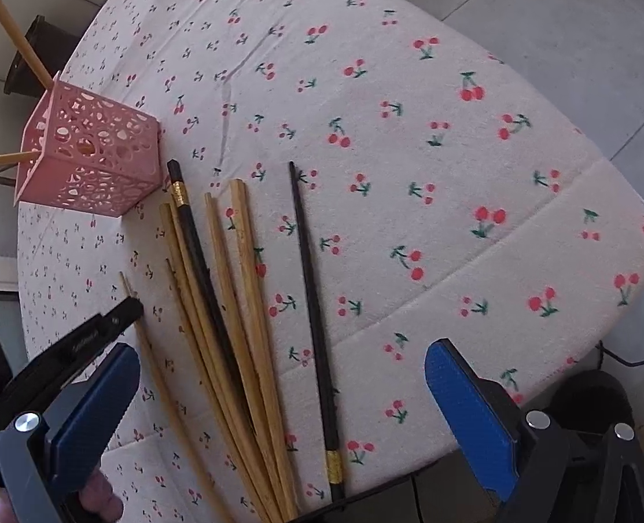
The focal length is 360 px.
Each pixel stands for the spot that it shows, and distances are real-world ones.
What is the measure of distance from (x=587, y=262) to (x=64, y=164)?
0.291m

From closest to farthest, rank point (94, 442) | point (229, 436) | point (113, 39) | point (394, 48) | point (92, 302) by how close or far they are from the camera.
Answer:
point (94, 442) → point (394, 48) → point (229, 436) → point (92, 302) → point (113, 39)

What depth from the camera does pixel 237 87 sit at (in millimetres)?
223

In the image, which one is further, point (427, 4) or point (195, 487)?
point (427, 4)

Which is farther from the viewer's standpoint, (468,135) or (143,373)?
(143,373)

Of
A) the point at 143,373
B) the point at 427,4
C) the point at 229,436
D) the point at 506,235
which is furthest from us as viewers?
the point at 427,4

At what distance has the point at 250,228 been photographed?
209mm

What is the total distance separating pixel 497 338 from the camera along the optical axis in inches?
5.66

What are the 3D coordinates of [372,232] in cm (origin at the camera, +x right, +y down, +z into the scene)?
(2.5, -1.4, 17.5)

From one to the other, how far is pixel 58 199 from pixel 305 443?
245 millimetres

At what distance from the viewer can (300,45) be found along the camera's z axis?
20.1 centimetres

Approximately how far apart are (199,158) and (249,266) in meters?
0.094

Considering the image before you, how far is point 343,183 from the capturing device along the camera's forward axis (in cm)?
18.3

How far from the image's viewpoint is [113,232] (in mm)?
282

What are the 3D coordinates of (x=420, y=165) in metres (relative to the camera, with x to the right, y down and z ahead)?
(0.048, -0.046, 0.164)

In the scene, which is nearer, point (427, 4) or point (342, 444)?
point (342, 444)

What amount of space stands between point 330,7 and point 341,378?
8.90 inches

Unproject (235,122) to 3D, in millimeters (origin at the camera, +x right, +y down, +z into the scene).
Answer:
(-57, -93, 221)

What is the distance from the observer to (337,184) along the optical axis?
0.606 feet

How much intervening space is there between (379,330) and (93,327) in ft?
0.514

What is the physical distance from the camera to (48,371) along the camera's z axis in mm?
133

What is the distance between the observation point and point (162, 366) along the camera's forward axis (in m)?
0.241

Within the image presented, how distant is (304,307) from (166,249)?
12.4cm
